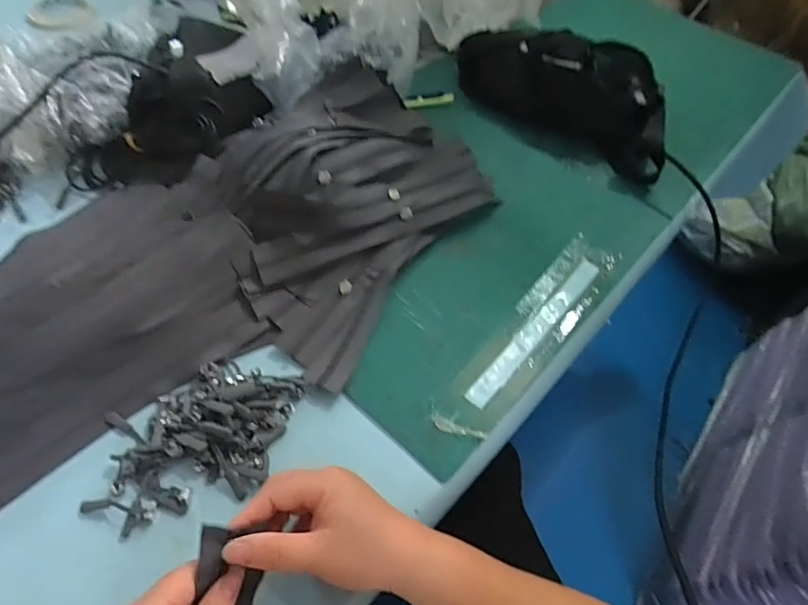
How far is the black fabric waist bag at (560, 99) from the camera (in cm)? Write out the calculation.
Edges: (458, 46), (665, 154)
Actual size parallel to the image plane ≈ 31.2 cm
Apparent size = sqrt((665 - 458)^2 + (154 - 46)^2) = 233 px
Focal length ≈ 490 px
Depth = focal length * actual size / apparent size = 490 * 31.2 / 233 = 65.6 cm
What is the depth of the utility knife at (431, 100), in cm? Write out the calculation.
Edges: (403, 103), (454, 96)
Actual size parallel to the image plane ≈ 7.1 cm
Apparent size = sqrt((454 - 403)^2 + (103 - 96)^2) = 51 px
Depth = focal length * actual size / apparent size = 490 * 7.1 / 51 = 68.2 cm
